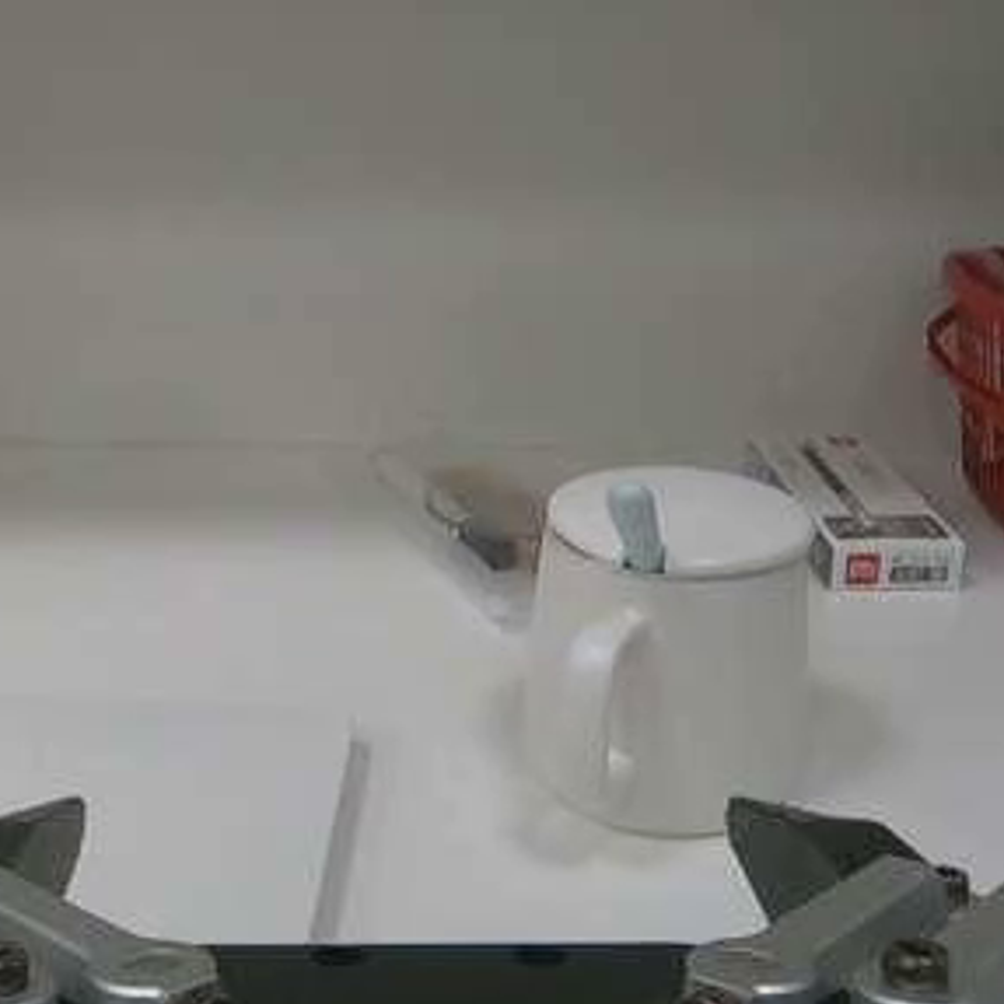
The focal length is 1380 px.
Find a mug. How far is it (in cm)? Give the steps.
Location: (666, 648)
Edge pixels: (661, 838), (672, 467)
Apparent span = √((672 − 661)² + (838 − 467)²) = 371 px
Actual span ≈ 12.2 cm
Depth = focal length × actual span ÷ apparent span = 1380 × 12.2 ÷ 371 = 45.4 cm
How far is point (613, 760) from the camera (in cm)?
42.8
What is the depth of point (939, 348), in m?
0.678
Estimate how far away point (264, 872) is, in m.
0.411
